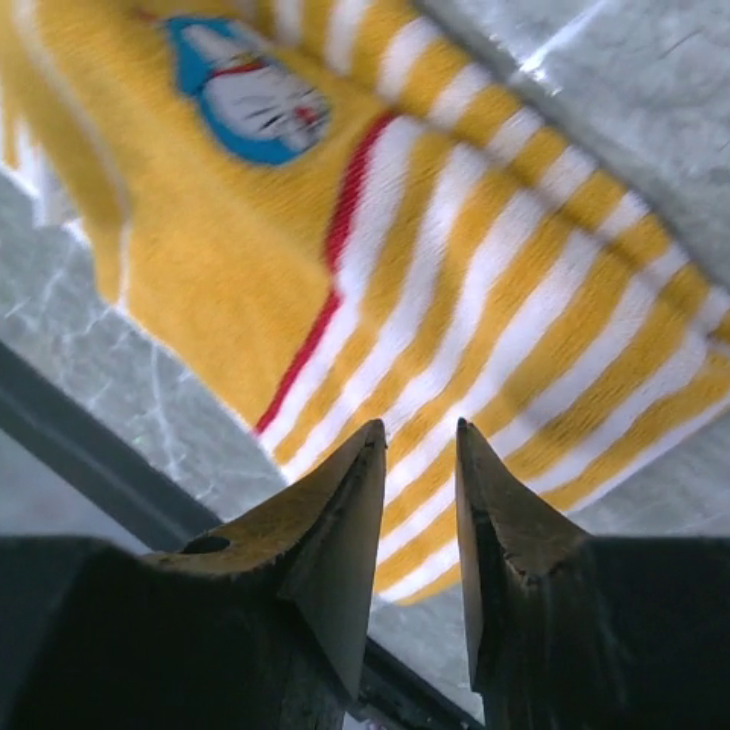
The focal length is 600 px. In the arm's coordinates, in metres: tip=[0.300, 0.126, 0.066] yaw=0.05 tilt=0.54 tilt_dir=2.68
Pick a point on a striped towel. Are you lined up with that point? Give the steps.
Striped towel: pixel (321, 204)
Going straight down, the gripper lands at: (469, 374)
Error right in the picture ≈ -0.033 m
Error up in the picture ≈ 0.050 m
Picture right, in the arm's axes = (cos(yaw), sin(yaw)) = (cos(0.05), sin(0.05)) = (0.999, 0.050)
Picture up, in the arm's axes = (-sin(yaw), cos(yaw)) = (-0.050, 0.999)
Move = error right × picture right + error up × picture up = -0.033 × (0.999, 0.050) + 0.050 × (-0.050, 0.999) = (-0.035, 0.048) m
New position = tip + move = (0.300, 0.126) + (-0.035, 0.048) = (0.265, 0.174) m
Distance to move = √((-0.035)² + 0.048²) = 0.059 m
Lined up (within 0.02 m)? 0.059 ≥ 0.02, so no
